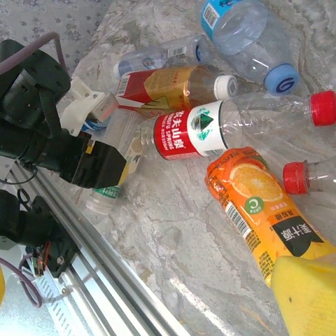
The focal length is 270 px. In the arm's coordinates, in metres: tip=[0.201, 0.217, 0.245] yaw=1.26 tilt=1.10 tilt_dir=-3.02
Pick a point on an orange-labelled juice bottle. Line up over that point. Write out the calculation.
Orange-labelled juice bottle: pixel (257, 203)
Where the gripper would land: (298, 296)
Gap right in the picture ≈ 0.000 m
Gap up in the picture ≈ 0.072 m
Picture right, in the arm's axes = (cos(yaw), sin(yaw)) = (cos(1.26), sin(1.26)) = (0.306, 0.952)
Picture up, in the arm's axes = (-sin(yaw), cos(yaw)) = (-0.952, 0.306)
Move = gap right × picture right + gap up × picture up = 0.000 × (0.306, 0.952) + 0.072 × (-0.952, 0.306) = (-0.069, 0.022) m
Goal = tip + move = (0.201, 0.217) + (-0.069, 0.022) = (0.132, 0.239) m
Distance to move = √((-0.069)² + 0.022²) = 0.072 m
Lined up already (within 0.02 m)? 0.072 ≥ 0.02, so no
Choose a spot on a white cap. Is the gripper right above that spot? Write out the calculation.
White cap: pixel (225, 87)
Where the gripper would land: (298, 296)
Gap right in the picture ≈ -0.006 m
Gap up in the picture ≈ 0.224 m
Picture right, in the arm's axes = (cos(yaw), sin(yaw)) = (cos(1.26), sin(1.26)) = (0.306, 0.952)
Picture up, in the arm's axes = (-sin(yaw), cos(yaw)) = (-0.952, 0.306)
Move = gap right × picture right + gap up × picture up = -0.006 × (0.306, 0.952) + 0.224 × (-0.952, 0.306) = (-0.215, 0.063) m
Goal = tip + move = (0.201, 0.217) + (-0.215, 0.063) = (-0.014, 0.280) m
Distance to move = √((-0.215)² + 0.063²) = 0.224 m
Lined up (within 0.02 m)? 0.224 ≥ 0.02, so no
